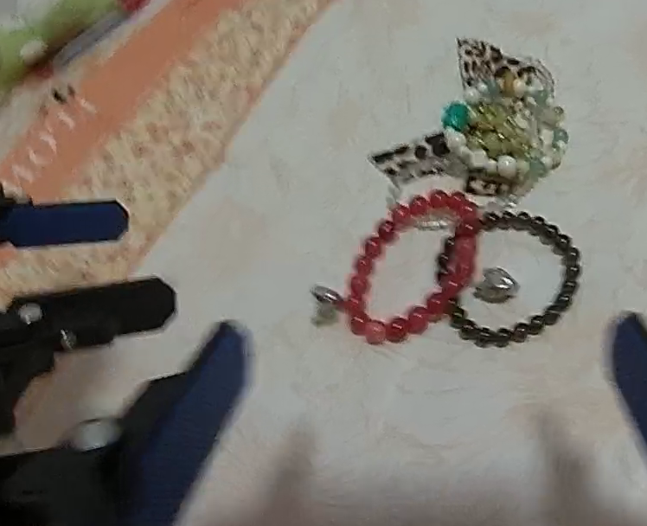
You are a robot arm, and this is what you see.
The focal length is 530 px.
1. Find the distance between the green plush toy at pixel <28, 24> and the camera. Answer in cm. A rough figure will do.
about 54 centimetres
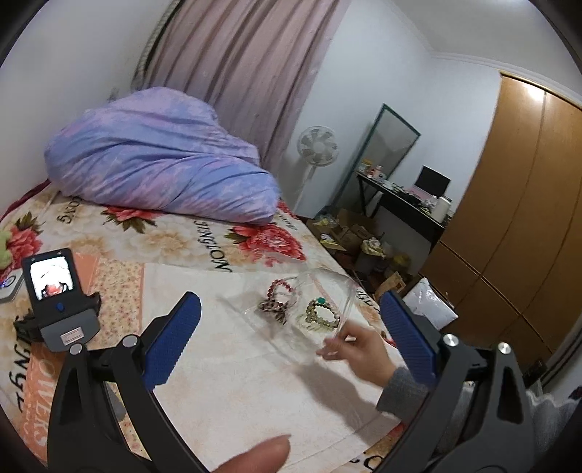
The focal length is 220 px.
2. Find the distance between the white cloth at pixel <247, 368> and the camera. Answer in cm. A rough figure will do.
about 33 centimetres
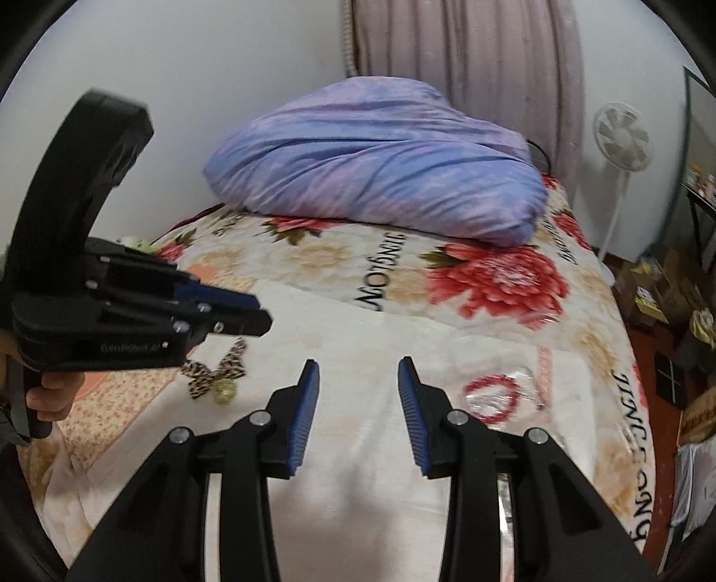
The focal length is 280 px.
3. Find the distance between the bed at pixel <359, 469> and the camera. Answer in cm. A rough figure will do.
about 23 centimetres
